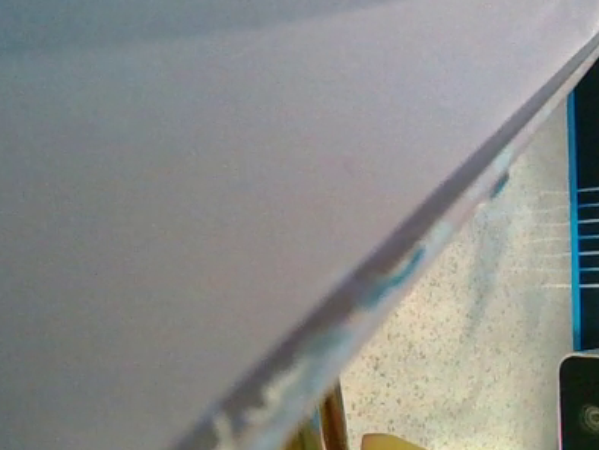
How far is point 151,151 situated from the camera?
0.06 metres

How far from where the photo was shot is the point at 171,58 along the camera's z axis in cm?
5.9

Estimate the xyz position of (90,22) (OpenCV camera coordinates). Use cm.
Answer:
(-1.9, -1.8, 5.4)

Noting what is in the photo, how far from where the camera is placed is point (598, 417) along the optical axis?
182mm

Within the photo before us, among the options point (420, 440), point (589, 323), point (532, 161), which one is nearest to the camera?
point (420, 440)

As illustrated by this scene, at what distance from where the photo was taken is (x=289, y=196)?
6.3cm

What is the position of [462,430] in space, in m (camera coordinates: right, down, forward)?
(0.094, 0.119, 0.331)

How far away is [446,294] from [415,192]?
264 mm

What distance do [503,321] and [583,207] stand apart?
0.33m

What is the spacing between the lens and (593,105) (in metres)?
0.68

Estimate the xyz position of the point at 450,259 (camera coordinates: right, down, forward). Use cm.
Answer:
(8.7, 2.0, 33.7)

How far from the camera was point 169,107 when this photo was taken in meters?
0.06

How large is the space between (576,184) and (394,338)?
19.42 inches

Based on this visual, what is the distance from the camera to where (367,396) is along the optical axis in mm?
253

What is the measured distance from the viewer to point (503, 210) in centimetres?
42.3

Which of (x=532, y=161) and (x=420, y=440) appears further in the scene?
(x=532, y=161)

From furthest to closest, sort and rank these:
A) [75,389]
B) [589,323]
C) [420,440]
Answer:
[589,323] → [420,440] → [75,389]

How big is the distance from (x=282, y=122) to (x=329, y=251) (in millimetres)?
15

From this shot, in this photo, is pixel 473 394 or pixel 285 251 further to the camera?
pixel 473 394

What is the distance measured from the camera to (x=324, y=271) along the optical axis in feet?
0.21

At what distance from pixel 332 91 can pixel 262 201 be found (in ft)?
0.06

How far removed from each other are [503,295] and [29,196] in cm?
40.1

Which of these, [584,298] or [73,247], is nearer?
[73,247]
